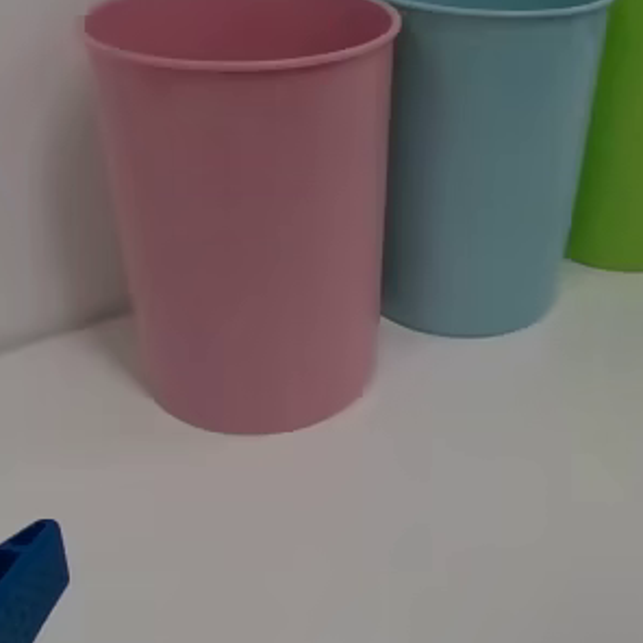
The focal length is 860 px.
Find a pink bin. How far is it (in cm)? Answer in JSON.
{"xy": [246, 166], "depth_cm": 41.0}
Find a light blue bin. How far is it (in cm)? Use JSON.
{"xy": [494, 87], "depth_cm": 49.5}
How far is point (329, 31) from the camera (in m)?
0.510
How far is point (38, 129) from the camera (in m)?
0.512
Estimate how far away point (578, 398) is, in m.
0.543
